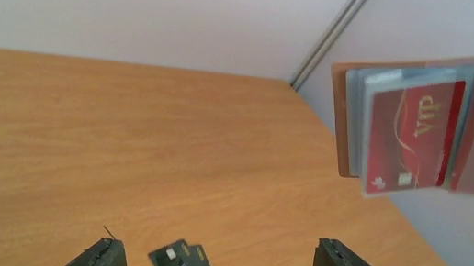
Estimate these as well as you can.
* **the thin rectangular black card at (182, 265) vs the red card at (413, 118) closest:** The red card
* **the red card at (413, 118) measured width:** 5.2 cm
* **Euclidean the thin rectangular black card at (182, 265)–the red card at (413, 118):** 29.4 cm
